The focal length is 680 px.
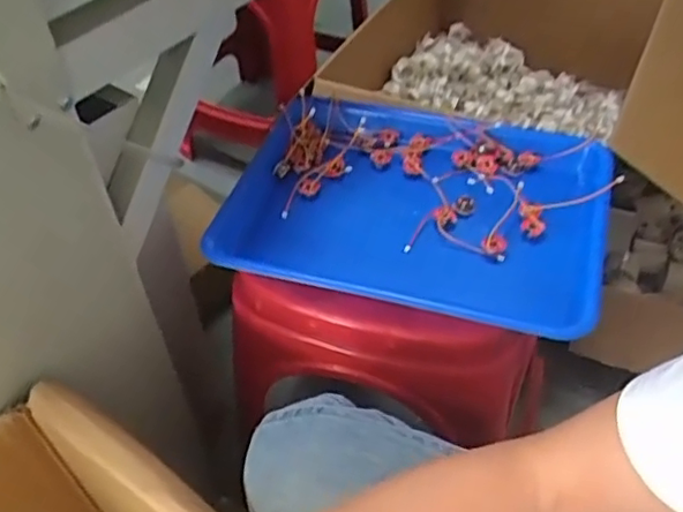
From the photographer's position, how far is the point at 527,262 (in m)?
0.598

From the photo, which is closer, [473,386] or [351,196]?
[473,386]

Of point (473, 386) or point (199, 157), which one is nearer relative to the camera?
point (473, 386)

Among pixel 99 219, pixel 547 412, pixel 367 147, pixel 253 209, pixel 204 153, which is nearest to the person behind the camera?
pixel 99 219

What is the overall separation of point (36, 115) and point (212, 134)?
1007mm

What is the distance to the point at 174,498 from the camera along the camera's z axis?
1.503 feet

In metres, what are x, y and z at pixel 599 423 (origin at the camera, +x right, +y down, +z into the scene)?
(0.145, 0.094, 0.383)

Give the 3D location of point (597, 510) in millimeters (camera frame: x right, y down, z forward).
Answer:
(140, 139, 374)

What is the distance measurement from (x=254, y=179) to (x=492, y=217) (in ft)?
0.755

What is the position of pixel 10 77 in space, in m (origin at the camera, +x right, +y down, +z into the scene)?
(-0.197, -0.107, 0.409)

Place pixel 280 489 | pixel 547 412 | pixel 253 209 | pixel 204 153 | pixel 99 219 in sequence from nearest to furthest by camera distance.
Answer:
pixel 280 489, pixel 99 219, pixel 253 209, pixel 547 412, pixel 204 153

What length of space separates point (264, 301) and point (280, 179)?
0.141 m

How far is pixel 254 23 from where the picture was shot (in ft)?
3.992

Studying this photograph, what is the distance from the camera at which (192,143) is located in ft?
4.742

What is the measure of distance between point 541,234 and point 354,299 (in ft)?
0.608

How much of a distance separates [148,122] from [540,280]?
0.365m

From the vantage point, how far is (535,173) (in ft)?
2.235

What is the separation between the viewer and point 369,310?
1.848ft

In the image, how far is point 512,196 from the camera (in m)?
0.633

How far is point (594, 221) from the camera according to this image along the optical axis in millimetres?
618

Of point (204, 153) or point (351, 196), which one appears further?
point (204, 153)

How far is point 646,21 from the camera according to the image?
184.8 centimetres

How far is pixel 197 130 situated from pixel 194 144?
0.045m
